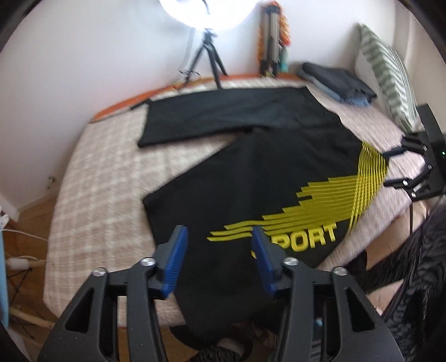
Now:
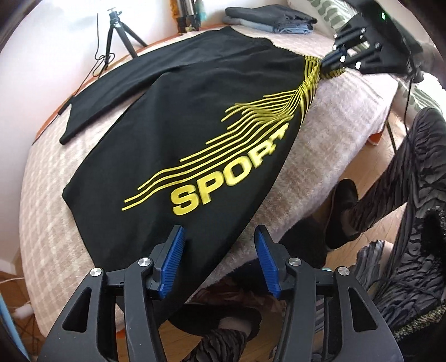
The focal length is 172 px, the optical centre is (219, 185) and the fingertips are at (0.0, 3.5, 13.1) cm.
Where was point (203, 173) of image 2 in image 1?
[276, 233]
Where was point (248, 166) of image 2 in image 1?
[307, 242]
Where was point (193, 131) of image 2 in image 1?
[274, 194]
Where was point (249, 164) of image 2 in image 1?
[307, 241]
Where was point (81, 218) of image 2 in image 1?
[160, 231]
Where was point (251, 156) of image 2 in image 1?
[309, 236]
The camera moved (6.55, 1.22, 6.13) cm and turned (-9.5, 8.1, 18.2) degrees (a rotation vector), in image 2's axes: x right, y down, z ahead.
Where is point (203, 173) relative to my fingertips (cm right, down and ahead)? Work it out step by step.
Same point in image 1: (276, 233)
Lens distortion: too large to triangulate
Estimated depth ≈ 14.4 cm
Right of the camera = (x − centre x) × depth / focal length = (203 − 219) × 14.4 / 172 = -1.3 cm
Down from the camera = (y − centre y) × depth / focal length = (173 − 185) × 14.4 / 172 = -1.0 cm
Offset = (right, down, depth) − fingertips = (-1.3, -1.0, 14.4) − (0.0, 3.5, 13.1) = (-1.3, -4.5, 1.3) cm
Between the fingers? no
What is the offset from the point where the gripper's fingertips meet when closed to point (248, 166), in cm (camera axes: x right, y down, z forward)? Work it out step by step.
Same point in image 1: (307, 242)
Lens distortion: too large to triangulate
Estimated depth ≈ 13.7 cm
Right of the camera = (x − centre x) × depth / focal length = (248 − 219) × 13.7 / 172 = 2.3 cm
Down from the camera = (y − centre y) × depth / focal length = (166 − 185) × 13.7 / 172 = -1.5 cm
Offset = (right, down, depth) − fingertips = (2.3, -1.5, 13.7) − (0.0, 3.5, 13.1) = (2.3, -5.0, 0.6) cm
Between the fingers? no
